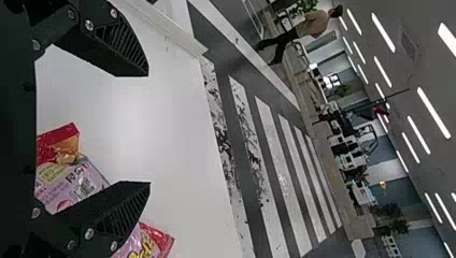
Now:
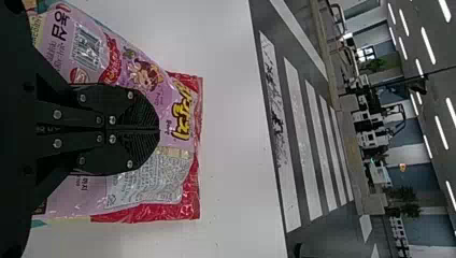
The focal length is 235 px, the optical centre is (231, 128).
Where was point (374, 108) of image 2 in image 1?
[347, 130]
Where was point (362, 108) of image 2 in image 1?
[336, 132]
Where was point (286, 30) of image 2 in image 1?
[254, 71]
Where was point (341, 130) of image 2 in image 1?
[319, 156]
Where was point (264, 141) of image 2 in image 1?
[226, 217]
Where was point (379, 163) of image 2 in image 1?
[360, 184]
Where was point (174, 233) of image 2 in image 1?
out of view
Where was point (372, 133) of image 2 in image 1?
[349, 155]
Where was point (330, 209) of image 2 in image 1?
[320, 240]
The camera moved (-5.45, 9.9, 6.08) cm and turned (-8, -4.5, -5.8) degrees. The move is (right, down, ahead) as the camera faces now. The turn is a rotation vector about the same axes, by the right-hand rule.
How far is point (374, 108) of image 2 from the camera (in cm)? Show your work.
Match in image 1: (347, 130)
Lens distortion: small
With the camera's turn undone = (347, 130) rotated by (8, 4.5, 5.8) degrees = (372, 110)
Parallax in x = 372 − 374 = -2 px, too small to triangulate
Depth by eye ≈ 883.0 cm
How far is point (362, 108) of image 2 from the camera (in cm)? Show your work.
Match in image 1: (336, 132)
Lens distortion: small
With the camera's turn undone = (336, 132) rotated by (8, 4.5, 5.8) degrees = (360, 111)
Parallax in y = 111 − 108 = 3 px, too small to triangulate
Depth by eye ≈ 808.2 cm
